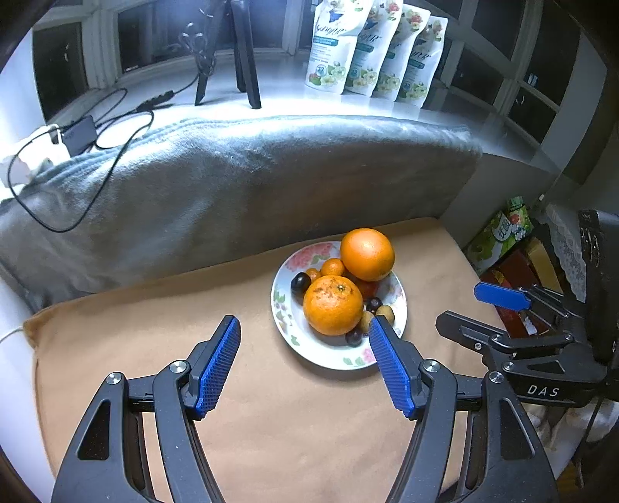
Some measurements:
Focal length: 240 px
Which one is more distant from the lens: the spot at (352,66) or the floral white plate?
Given the spot at (352,66) and the floral white plate, the farther one from the lens is the spot at (352,66).

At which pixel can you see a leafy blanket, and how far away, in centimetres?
I can't answer that: there isn't a leafy blanket in the photo.

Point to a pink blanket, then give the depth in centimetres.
I don't see a pink blanket.

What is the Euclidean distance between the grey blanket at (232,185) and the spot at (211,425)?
Measured in 3D, the distance from the grey blanket at (232,185) to the spot at (211,425) is 27 cm.

